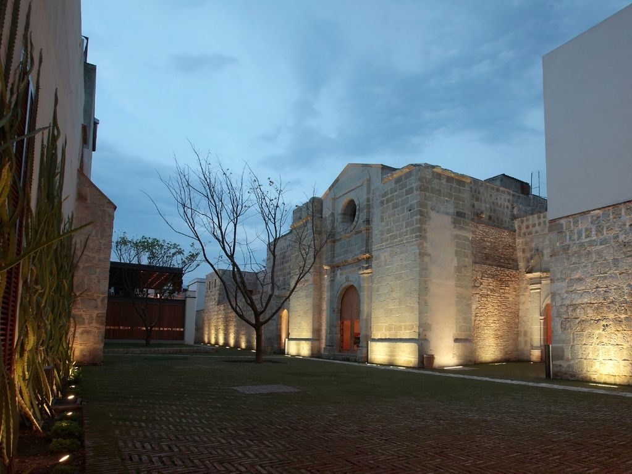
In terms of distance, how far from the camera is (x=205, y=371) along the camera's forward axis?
9.80m

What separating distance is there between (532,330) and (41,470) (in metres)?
14.6

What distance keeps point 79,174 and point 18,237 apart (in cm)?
788

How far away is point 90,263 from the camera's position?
1033 centimetres

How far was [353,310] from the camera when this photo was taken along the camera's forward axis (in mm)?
16484

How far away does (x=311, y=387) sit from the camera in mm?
7359

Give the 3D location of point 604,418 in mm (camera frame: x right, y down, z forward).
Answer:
(3030, 1901, 5096)

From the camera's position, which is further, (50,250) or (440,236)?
(440,236)

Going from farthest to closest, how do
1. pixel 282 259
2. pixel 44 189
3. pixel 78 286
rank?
pixel 282 259 > pixel 78 286 > pixel 44 189

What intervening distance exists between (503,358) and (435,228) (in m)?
4.70

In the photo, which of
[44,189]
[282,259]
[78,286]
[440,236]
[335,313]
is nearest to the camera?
[44,189]

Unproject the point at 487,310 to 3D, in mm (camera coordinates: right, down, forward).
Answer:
(5153, 2206, 14559)

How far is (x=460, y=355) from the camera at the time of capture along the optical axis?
1346cm

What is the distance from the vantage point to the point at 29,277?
10.9ft

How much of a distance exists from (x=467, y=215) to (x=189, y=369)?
29.8ft

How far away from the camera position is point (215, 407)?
510 cm

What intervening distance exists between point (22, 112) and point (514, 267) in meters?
15.2

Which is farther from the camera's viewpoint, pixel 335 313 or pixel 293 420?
pixel 335 313

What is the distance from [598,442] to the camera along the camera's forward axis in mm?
3879

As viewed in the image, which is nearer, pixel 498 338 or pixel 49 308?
pixel 49 308

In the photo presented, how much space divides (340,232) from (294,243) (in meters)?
3.19

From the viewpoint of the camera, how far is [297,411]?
195 inches

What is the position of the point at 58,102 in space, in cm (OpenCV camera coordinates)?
(-284, -148, 537)
